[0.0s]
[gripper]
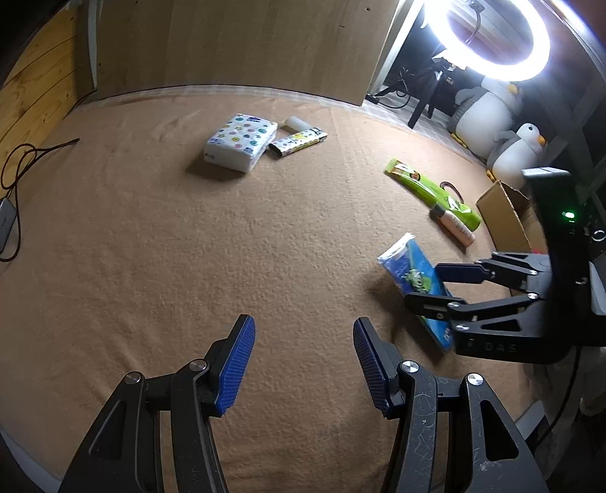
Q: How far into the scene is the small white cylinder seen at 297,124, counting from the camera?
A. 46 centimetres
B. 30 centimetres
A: B.
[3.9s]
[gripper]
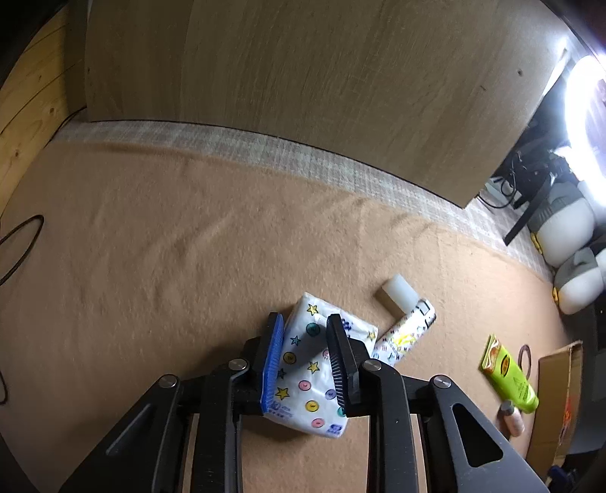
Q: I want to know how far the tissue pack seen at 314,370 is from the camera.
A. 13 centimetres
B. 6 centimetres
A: A.
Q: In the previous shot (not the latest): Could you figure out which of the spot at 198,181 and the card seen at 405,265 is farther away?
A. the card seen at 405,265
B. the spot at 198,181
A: B.
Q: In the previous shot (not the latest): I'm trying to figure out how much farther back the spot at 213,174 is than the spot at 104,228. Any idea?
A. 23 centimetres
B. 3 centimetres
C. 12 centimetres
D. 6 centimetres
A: D.
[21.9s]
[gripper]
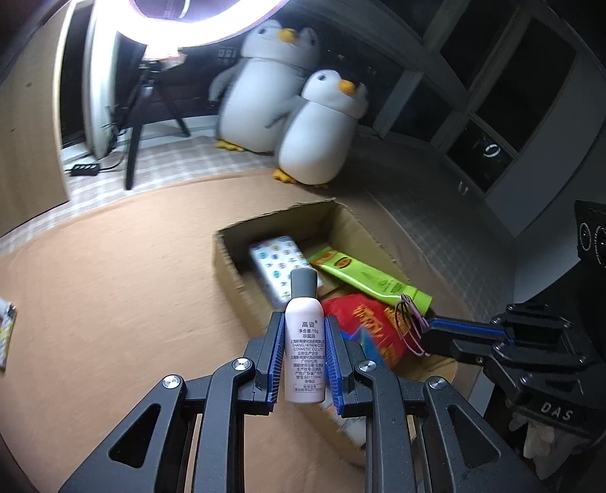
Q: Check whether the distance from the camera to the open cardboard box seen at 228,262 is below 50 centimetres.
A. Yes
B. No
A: A.
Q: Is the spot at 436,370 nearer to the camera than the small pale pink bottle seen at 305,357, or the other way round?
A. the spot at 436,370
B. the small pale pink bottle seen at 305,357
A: B.
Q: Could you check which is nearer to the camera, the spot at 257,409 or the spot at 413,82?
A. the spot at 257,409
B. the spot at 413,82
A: A.
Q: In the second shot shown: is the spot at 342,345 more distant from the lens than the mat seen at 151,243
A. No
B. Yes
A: A.
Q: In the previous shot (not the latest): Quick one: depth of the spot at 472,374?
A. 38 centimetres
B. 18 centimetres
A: B.
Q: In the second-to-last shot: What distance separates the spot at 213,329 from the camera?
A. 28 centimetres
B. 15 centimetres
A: B.
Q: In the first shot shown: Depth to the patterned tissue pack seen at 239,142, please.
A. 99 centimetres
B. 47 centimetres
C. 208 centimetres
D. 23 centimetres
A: D.
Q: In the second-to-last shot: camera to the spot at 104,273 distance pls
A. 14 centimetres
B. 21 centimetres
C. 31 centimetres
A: A.
